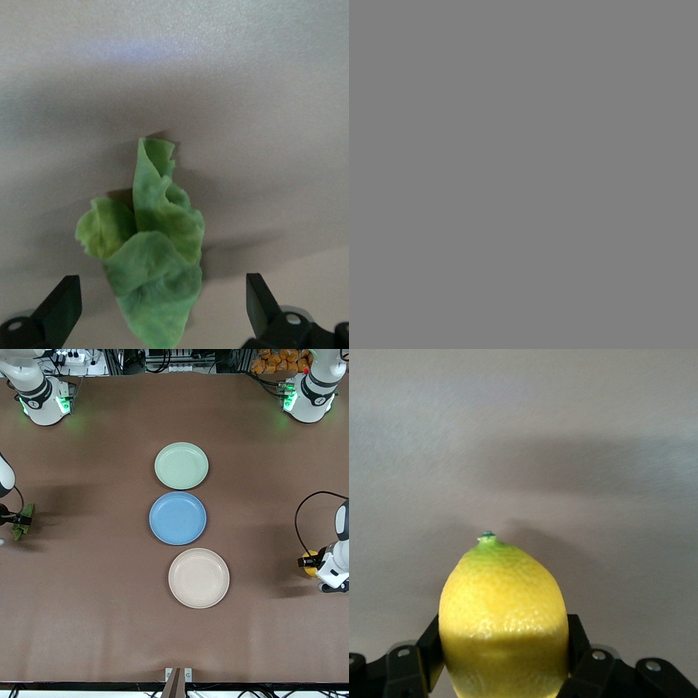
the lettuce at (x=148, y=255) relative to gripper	1 cm to the left, 3 cm up, 3 cm back
